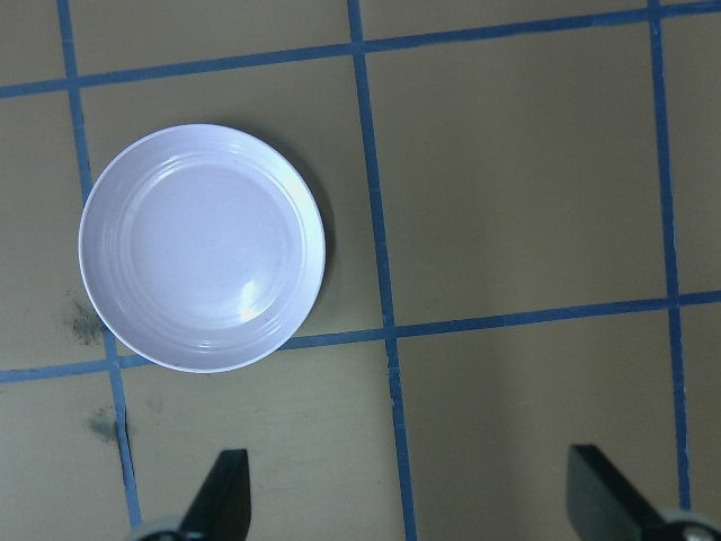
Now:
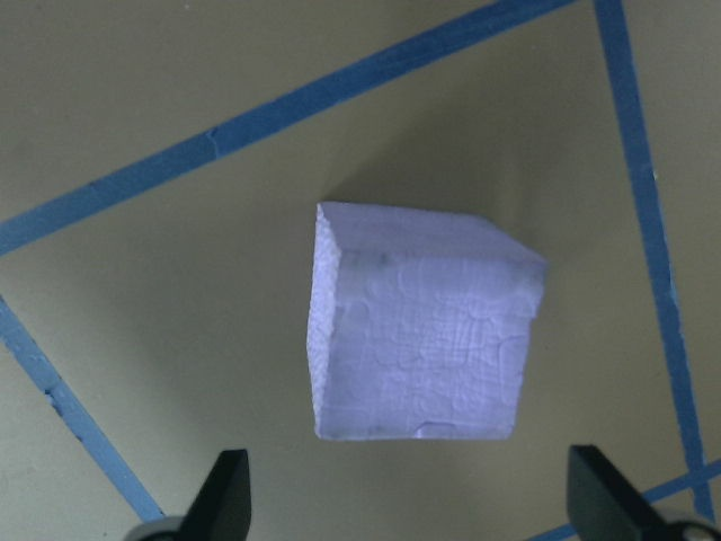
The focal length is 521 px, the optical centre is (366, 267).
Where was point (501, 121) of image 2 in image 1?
[621, 345]
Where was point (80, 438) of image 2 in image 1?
[394, 427]
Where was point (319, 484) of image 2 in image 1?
[488, 493]
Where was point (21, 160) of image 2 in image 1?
[432, 304]
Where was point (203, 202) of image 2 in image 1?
[491, 341]
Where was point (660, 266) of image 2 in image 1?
[682, 434]
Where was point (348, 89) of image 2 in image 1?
[562, 315]
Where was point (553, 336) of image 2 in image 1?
[623, 453]
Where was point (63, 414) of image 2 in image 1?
[393, 412]
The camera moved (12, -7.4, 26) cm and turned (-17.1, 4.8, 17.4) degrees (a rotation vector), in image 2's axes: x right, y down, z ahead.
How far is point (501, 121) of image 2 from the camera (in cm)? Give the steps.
Match in image 1: (621, 345)
Lens distortion: small
Corrected for the turn = (621, 345) rotated by (17.1, -4.8, -17.4) degrees = (562, 118)
Parallax in x = 562 - 501 = 61 px
Pixels from centre = 562 - 366 = 196 px
Depth = (focal length × move right - pixels from centre × move ahead) / parallax = (521 × 12 - 196 × 26) / 61 = (6252 - 5096) / 61 = 1156 / 61 = 19.0 cm
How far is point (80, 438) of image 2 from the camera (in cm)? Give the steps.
Match in image 1: (394, 427)
Lens distortion: small
Corrected for the turn = (394, 427) rotated by (17.1, -4.8, -17.4) degrees = (372, 260)
Parallax in x = 372 - 80 = 292 px
Pixels from centre = 372 - 366 = 6 px
Depth = (focal length × move right - pixels from centre × move ahead) / parallax = (521 × 12 - 6 × 26) / 292 = (6252 - 156) / 292 = 6096 / 292 = 20.9 cm
